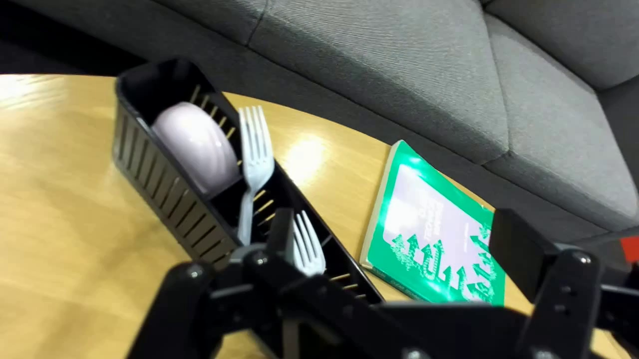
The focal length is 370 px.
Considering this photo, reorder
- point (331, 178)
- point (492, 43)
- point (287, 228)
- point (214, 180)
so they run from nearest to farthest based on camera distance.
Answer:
1. point (287, 228)
2. point (214, 180)
3. point (331, 178)
4. point (492, 43)

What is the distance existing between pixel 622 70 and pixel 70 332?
1.688 metres

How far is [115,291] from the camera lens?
273mm

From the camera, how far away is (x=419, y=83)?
2.567 feet

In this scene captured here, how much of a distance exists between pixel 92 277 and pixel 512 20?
1327 millimetres

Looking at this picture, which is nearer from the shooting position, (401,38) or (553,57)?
(401,38)

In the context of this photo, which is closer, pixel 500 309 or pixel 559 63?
pixel 500 309

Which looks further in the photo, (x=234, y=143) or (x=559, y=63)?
(x=559, y=63)

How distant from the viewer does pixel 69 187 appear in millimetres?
281

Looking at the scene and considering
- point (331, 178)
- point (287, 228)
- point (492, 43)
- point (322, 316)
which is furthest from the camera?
point (492, 43)

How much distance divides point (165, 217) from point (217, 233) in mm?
80

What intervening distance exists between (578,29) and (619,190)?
0.524m

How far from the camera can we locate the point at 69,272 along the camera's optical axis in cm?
26.2

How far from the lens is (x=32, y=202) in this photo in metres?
0.266

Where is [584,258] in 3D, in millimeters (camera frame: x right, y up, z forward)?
(81, -24, 114)

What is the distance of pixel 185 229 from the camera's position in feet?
0.905

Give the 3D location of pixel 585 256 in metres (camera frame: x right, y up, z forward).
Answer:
(0.082, -0.024, 0.115)

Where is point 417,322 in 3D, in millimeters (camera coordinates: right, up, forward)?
(23, -34, 89)

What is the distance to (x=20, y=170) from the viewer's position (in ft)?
0.883

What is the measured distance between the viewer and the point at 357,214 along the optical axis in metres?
0.428

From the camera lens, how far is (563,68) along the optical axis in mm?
1289

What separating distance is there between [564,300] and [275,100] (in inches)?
31.35

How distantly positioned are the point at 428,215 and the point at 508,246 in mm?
338
